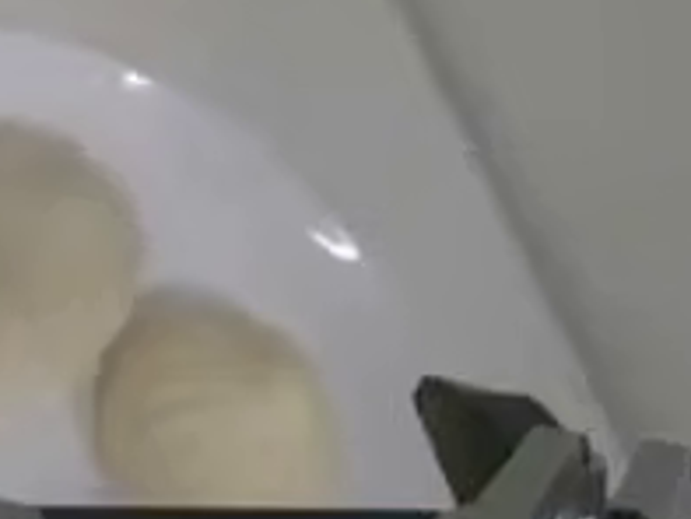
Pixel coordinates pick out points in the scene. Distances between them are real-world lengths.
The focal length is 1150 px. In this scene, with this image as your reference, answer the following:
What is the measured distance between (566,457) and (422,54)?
390 mm

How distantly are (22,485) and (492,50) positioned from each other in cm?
33.8

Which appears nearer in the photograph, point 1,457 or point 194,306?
point 1,457

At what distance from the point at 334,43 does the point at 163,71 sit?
0.340 feet

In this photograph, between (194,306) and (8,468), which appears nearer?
(8,468)

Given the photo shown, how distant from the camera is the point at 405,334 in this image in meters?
0.452

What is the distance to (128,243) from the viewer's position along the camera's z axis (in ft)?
1.254

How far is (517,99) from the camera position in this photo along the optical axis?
0.568 meters

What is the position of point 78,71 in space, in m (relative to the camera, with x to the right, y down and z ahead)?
(-0.092, -0.065, 0.385)

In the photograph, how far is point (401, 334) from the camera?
45.0 cm

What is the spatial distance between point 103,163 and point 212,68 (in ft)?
0.283

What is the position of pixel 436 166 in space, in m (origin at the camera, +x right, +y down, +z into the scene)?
(0.038, -0.042, 0.523)

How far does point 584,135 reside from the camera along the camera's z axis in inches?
21.69

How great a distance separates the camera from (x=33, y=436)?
1.100ft

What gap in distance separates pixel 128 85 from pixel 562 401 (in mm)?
232

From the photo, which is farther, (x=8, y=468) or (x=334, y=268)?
(x=334, y=268)

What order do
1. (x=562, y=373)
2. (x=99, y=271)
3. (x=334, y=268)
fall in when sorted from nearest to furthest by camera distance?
(x=99, y=271) → (x=334, y=268) → (x=562, y=373)

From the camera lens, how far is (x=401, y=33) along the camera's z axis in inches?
21.61

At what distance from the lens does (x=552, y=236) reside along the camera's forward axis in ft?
1.827

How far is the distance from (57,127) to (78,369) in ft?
0.271

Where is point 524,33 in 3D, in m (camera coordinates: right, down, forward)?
(0.083, -0.109, 0.562)

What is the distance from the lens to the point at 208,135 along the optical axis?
1.370 ft

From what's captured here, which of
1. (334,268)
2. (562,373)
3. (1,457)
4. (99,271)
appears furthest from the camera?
(562,373)
